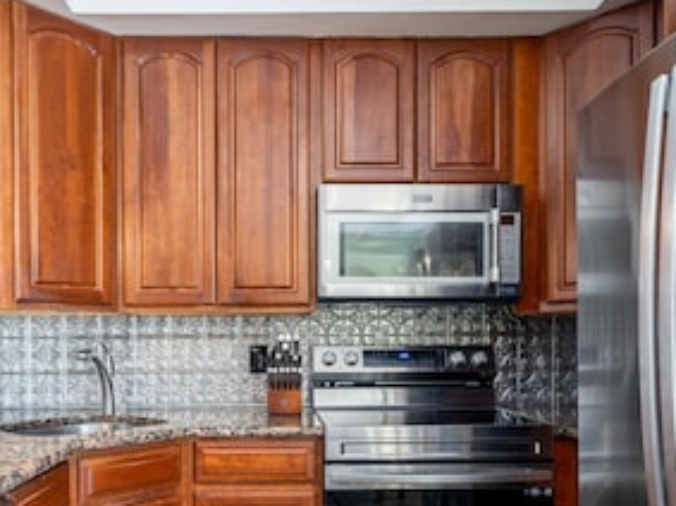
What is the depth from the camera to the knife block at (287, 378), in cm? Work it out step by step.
Edges: (284, 339), (284, 416)
Physical size across the view ≈ 30.7 cm
Apparent size = 416 - 339 = 77 px
Focal length ≈ 710 px
Depth = focal length × physical size / apparent size = 710 × 30.7 / 77 = 283.1 cm
